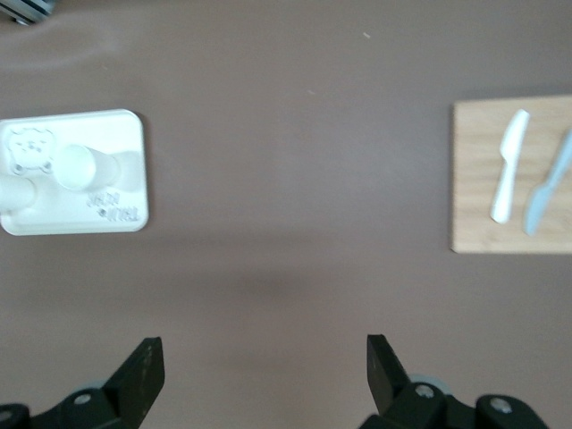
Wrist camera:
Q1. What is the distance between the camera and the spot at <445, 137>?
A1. Looks like 556 millimeters.

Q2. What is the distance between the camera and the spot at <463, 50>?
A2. Looks like 543 millimeters.

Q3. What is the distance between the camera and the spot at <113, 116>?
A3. Looks like 630 millimeters.

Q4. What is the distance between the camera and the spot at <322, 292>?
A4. Looks like 601 millimeters.

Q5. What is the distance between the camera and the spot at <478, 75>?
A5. Looks like 542 millimeters.

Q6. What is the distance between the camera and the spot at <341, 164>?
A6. Looks like 582 millimeters.

